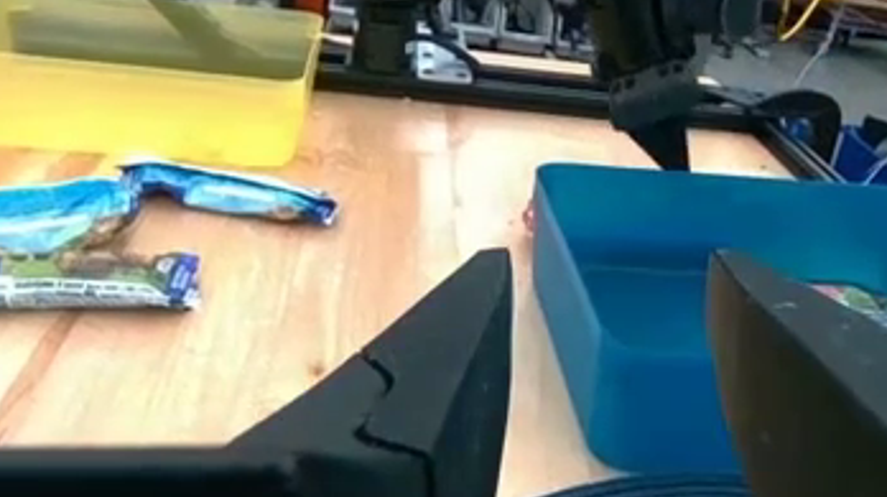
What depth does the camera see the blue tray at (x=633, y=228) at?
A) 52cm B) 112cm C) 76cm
A
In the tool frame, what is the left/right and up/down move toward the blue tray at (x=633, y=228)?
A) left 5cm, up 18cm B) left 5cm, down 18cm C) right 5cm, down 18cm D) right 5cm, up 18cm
C
